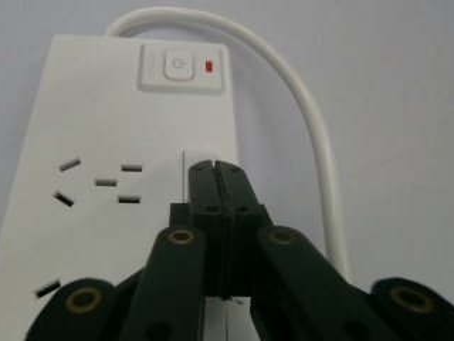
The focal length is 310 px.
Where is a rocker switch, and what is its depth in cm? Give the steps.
Position in the image: (182, 67)
Endpoints: (165, 64), (193, 64)
Apparent size = 193 − 165 = 28 px
True size ≈ 1.3 cm
Depth = focal length × true size ÷ apparent size = 310 × 1.3 ÷ 28 = 14.4 cm
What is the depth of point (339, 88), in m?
0.176
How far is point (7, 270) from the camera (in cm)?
9.9
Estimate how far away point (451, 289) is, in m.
0.131
